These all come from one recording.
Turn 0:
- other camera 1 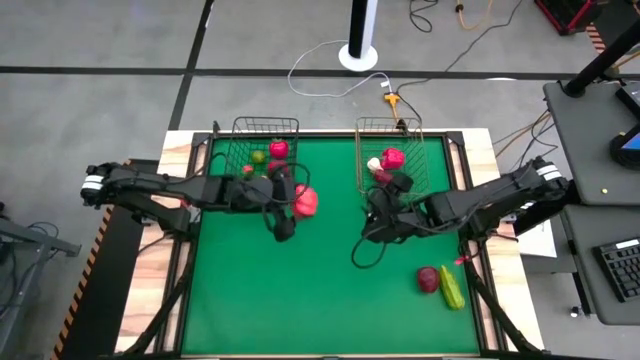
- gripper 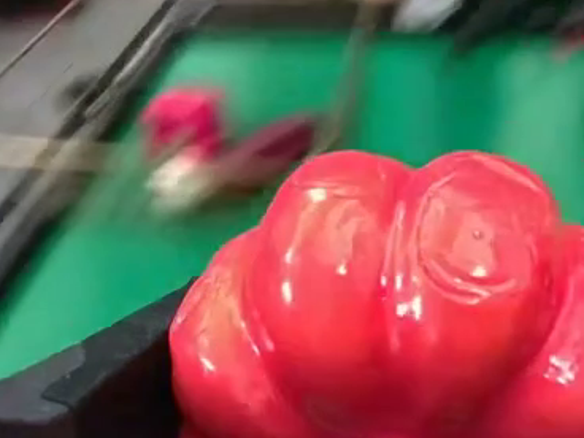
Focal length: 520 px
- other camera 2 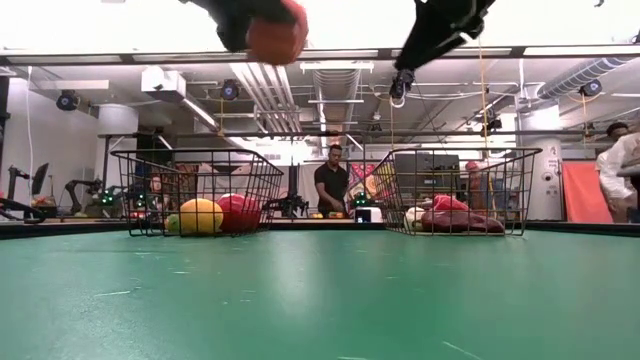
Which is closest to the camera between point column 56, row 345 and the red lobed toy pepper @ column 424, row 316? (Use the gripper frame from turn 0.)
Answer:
the red lobed toy pepper @ column 424, row 316
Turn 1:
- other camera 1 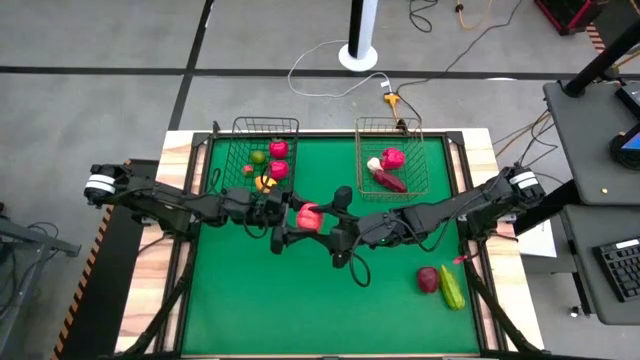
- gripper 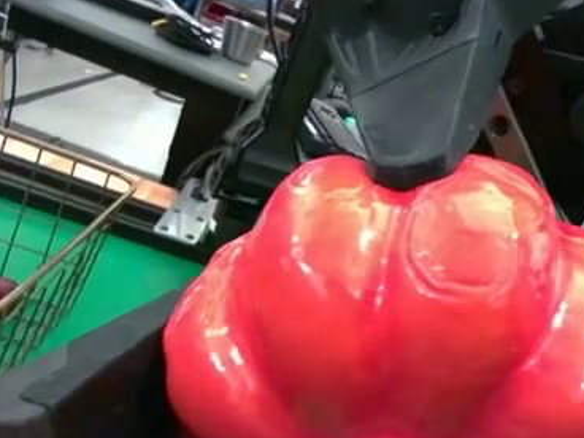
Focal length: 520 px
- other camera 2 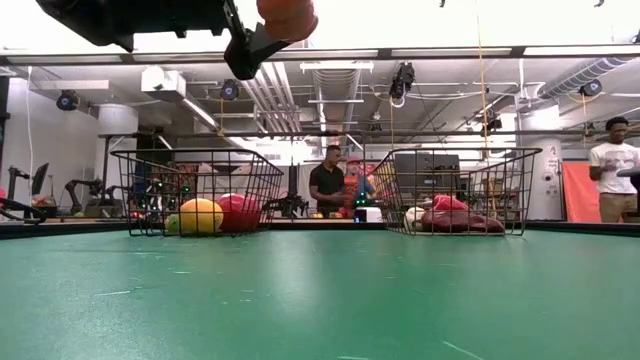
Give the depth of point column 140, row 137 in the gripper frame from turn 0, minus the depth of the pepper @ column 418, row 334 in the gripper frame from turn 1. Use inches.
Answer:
18.6 inches
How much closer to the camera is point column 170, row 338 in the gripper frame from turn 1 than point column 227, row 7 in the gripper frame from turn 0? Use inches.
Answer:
22.7 inches
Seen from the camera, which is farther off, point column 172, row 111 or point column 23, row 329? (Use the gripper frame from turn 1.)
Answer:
point column 172, row 111
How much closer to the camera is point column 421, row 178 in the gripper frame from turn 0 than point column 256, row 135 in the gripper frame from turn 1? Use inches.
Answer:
18.6 inches
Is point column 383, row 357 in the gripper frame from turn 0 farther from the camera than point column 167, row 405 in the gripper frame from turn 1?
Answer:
no
